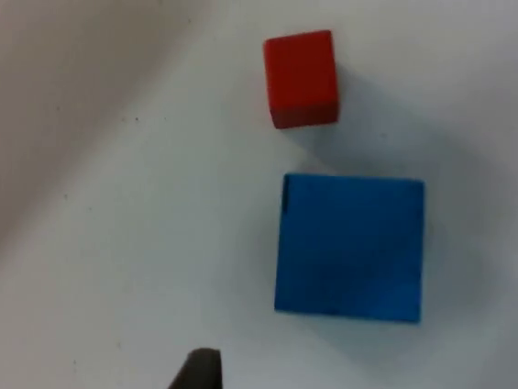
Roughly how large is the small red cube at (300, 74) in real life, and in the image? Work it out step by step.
True size ≈ 3.8 cm
Endpoints: (296, 35), (306, 125)
Apparent size = √((306 − 296)² + (125 − 35)²) = 91 px
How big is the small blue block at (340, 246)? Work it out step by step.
True size ≈ 4.8 cm
Endpoints: (279, 244), (422, 251)
Apparent size = √((422 − 279)² + (251 − 244)²) = 143 px
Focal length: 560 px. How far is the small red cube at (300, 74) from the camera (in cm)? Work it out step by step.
Depth = focal length × true size ÷ apparent size = 560 × 3.8 ÷ 91 = 23.4 cm
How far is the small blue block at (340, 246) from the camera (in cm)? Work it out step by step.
Depth = focal length × true size ÷ apparent size = 560 × 4.8 ÷ 143 = 18.8 cm
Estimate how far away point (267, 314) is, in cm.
24.3
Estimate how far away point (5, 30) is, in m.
0.270
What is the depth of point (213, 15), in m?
0.263
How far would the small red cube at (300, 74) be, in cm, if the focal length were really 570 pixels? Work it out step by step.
Depth = focal length × true size ÷ apparent size = 570 × 3.8 ÷ 91 = 23.8 cm
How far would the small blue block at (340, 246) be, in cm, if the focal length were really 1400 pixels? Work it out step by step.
Depth = focal length × true size ÷ apparent size = 1400 × 4.8 ÷ 143 = 47.0 cm
